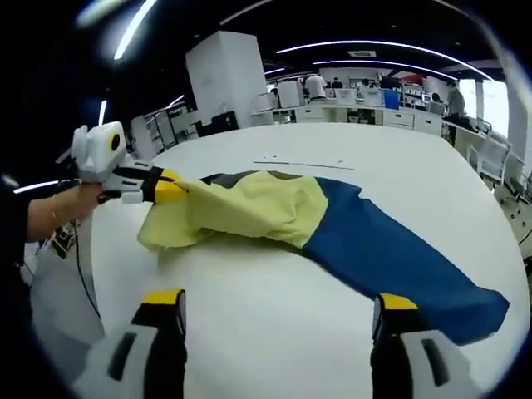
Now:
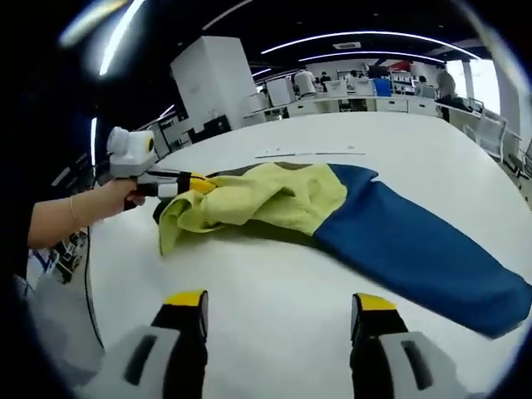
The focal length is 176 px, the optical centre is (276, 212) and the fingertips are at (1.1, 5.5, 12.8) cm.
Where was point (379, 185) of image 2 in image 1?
[366, 202]
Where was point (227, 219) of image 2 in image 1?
[211, 225]
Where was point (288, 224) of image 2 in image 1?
[275, 232]
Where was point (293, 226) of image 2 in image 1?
[280, 236]
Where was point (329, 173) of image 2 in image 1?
[315, 185]
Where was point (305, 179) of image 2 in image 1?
[293, 189]
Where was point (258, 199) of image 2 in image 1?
[247, 206]
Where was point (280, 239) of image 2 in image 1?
[269, 248]
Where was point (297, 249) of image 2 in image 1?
[284, 258]
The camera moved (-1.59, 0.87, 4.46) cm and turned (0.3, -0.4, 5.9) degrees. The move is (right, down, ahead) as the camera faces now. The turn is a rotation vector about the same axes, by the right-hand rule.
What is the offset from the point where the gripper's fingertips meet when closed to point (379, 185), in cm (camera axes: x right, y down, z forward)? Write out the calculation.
Same point in image 1: (366, 202)
Lens distortion: too large to triangulate
Depth ~ 22.1 cm
Right of the camera ~ 15.0 cm
Down from the camera ~ -3.9 cm
Offset = (right, down, depth) - fingertips = (15.0, -3.9, 22.1) - (1.1, 5.5, 12.8) = (13.9, -9.4, 9.3) cm
Between the fingers? no
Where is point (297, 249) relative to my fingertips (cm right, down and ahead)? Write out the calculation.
Same point in image 1: (284, 258)
Lens distortion: small
With the camera's turn undone = (284, 258) rotated by (-0.3, 0.4, -5.9) degrees = (290, 258)
Shift in y = 258 - 249 = 9 px, too small to triangulate
Depth ~ 18.8 cm
Right of the camera ~ 2.3 cm
Down from the camera ~ 4.1 cm
Offset = (right, down, depth) - fingertips = (2.3, 4.1, 18.8) - (1.1, 5.5, 12.8) = (1.2, -1.4, 6.0) cm
Between the fingers? no
